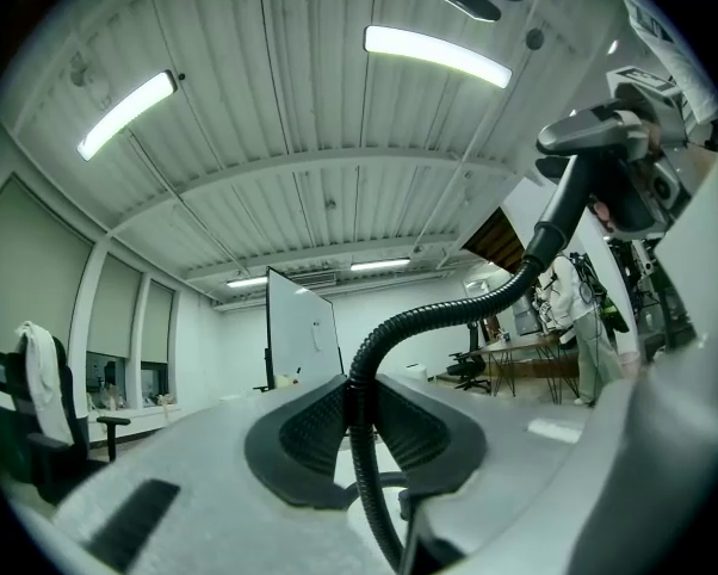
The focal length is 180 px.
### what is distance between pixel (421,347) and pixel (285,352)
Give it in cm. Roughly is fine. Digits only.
369

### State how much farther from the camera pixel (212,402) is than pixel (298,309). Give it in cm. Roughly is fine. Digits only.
134

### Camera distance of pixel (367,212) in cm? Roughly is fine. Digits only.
257

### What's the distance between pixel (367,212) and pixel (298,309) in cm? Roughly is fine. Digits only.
182

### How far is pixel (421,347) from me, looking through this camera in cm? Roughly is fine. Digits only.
406

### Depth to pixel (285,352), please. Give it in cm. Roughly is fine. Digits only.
112

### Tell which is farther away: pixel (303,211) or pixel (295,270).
pixel (295,270)

